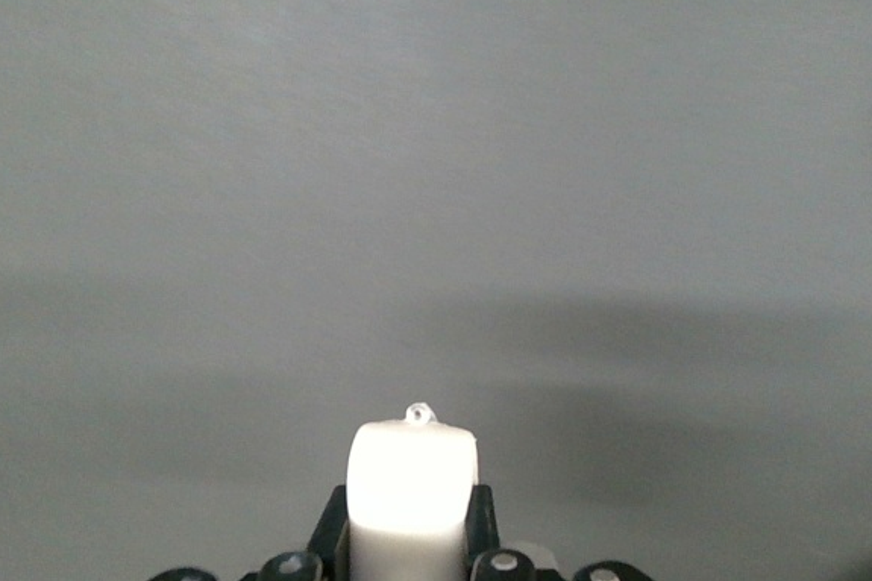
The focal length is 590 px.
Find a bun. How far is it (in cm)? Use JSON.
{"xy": [411, 534], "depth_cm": 13.5}
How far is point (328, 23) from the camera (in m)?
0.27
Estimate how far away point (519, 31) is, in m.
0.27
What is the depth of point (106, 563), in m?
0.34
